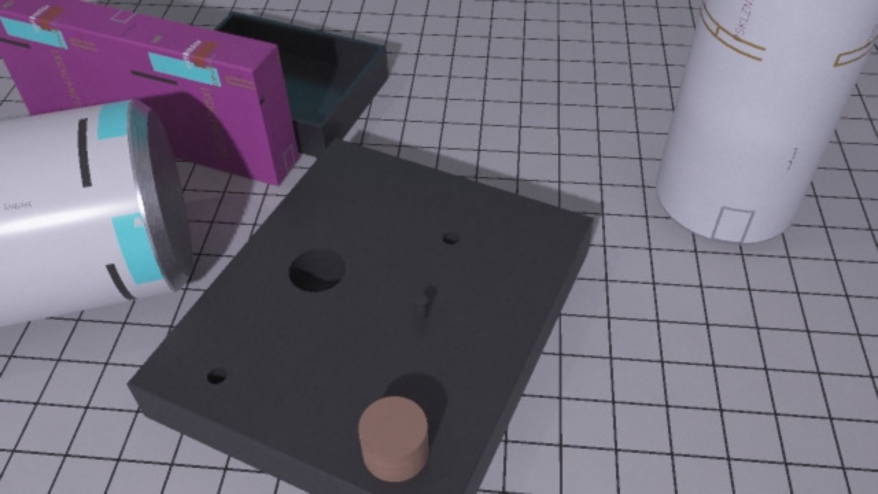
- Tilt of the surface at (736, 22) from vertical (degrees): 0
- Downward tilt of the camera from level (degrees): 48
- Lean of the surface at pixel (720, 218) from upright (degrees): 0
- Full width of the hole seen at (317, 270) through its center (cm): 2
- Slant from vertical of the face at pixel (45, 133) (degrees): 89
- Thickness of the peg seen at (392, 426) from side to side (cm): 2
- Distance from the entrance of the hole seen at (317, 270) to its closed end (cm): 1
